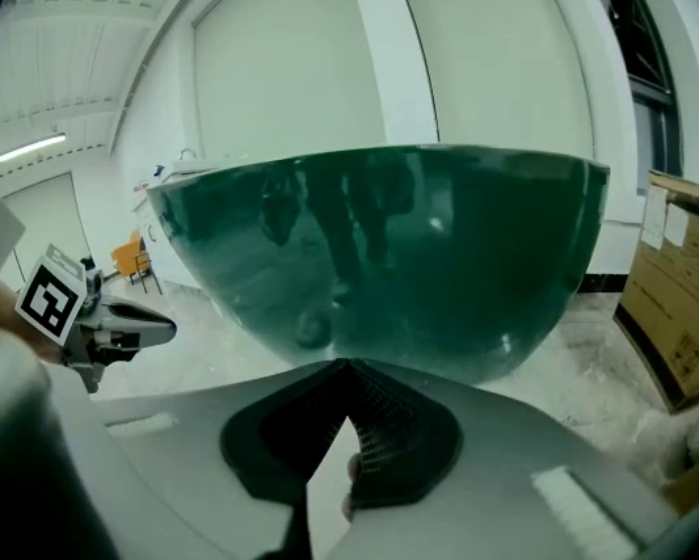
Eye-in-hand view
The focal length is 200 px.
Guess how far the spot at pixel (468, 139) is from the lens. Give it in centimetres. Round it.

65cm.

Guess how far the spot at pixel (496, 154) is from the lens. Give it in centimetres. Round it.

15cm.

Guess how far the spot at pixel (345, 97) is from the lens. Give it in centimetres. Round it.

73cm.

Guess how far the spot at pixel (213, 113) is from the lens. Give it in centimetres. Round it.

102cm.

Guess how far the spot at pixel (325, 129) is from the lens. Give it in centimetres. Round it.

84cm.

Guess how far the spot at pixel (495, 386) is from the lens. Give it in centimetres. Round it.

41cm.

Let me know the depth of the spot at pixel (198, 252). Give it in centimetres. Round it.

34cm.

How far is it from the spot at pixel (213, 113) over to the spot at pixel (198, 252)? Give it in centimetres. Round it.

155cm.

